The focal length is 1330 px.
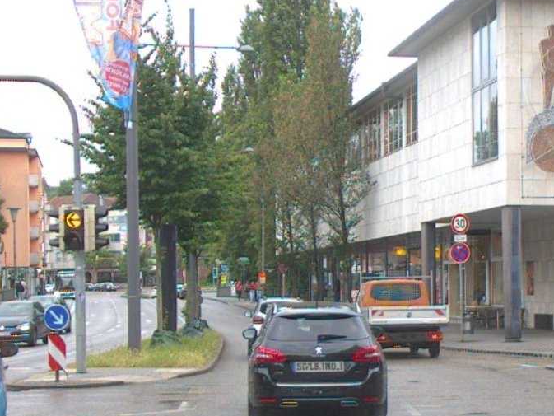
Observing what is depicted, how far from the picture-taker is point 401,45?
4755cm

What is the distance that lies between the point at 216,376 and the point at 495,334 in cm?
1837

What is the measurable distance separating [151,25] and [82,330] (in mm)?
9401

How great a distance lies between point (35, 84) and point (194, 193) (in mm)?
6824

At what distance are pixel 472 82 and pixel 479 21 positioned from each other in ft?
5.97

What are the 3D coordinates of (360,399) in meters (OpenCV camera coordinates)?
(0.99, 2.17, 15.65)

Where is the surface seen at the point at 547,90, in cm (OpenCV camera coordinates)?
(792, -329, 3863)

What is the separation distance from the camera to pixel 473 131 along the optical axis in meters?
42.0

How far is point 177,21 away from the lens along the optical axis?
33.8 m

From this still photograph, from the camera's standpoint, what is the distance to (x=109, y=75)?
2966 cm

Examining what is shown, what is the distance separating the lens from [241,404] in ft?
63.8

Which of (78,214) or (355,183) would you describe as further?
(355,183)

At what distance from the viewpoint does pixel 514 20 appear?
127 ft

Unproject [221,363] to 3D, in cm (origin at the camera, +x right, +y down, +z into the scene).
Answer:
(-128, 348, 3118)

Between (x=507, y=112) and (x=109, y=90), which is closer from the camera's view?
(x=109, y=90)

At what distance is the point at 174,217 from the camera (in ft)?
130

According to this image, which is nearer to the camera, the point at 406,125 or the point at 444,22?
the point at 444,22

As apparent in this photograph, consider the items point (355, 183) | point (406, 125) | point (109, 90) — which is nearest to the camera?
point (109, 90)

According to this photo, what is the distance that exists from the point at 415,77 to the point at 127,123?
85.4 feet

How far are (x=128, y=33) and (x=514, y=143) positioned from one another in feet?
44.0

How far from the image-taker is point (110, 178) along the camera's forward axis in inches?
1289

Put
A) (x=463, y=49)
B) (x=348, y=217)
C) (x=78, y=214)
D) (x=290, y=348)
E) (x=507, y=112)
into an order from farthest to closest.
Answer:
(x=348, y=217) → (x=463, y=49) → (x=507, y=112) → (x=78, y=214) → (x=290, y=348)

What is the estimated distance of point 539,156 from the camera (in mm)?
38500
